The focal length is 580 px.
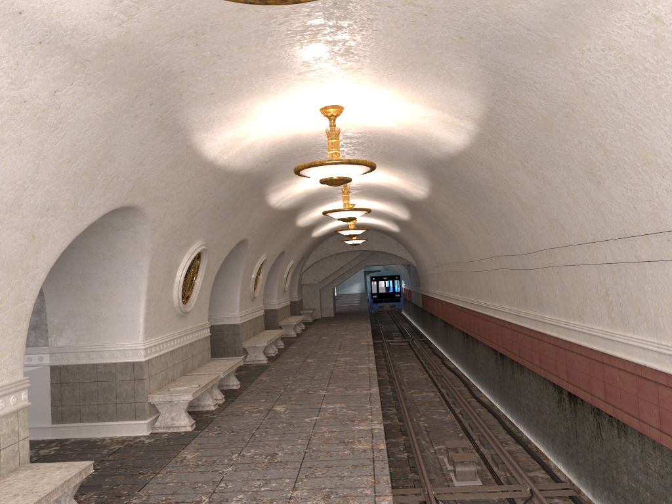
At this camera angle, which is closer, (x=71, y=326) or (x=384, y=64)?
(x=384, y=64)

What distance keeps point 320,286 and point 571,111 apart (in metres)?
23.5

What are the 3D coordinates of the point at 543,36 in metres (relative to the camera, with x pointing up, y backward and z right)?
(1.50, -4.04, 1.44)

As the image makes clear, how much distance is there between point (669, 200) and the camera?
4.36m

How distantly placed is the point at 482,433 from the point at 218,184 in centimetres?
649

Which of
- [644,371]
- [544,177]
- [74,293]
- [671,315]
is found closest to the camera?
[671,315]

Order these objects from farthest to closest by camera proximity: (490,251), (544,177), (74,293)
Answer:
1. (490,251)
2. (74,293)
3. (544,177)

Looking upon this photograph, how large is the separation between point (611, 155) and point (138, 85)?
387 cm

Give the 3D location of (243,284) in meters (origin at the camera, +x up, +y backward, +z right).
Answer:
(-0.78, -13.98, -2.23)

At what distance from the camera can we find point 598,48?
3.77m

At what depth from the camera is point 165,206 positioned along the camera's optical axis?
7204mm

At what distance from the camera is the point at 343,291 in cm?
6398

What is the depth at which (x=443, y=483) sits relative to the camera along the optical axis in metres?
8.52

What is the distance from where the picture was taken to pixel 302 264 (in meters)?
25.4

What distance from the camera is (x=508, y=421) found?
1126 cm

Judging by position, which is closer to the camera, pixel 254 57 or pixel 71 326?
pixel 254 57

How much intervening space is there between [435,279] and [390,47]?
16.2 m

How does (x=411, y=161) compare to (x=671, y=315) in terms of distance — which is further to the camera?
(x=411, y=161)

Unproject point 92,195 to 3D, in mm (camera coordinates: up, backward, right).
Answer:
(523, -5424, -2266)

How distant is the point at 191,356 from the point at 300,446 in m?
3.70

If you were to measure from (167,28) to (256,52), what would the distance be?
107cm

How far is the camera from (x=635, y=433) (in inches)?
235

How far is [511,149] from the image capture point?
641cm
